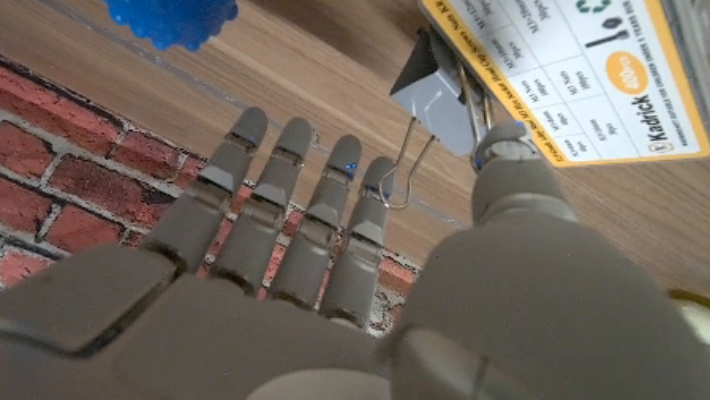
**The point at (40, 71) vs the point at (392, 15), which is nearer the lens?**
point at (392, 15)

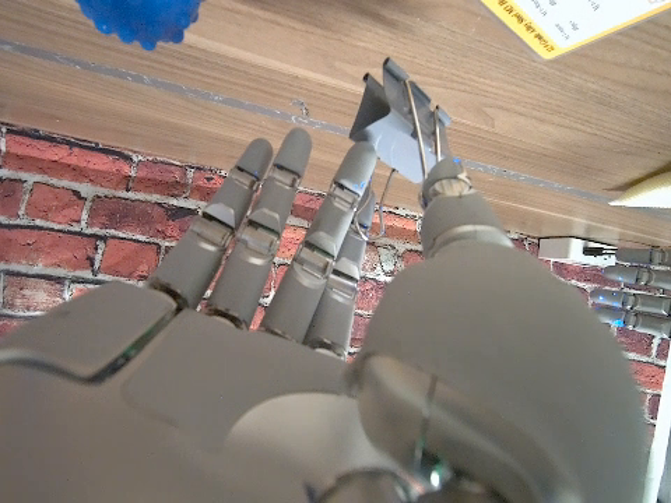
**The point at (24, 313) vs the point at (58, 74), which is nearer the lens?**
point at (58, 74)

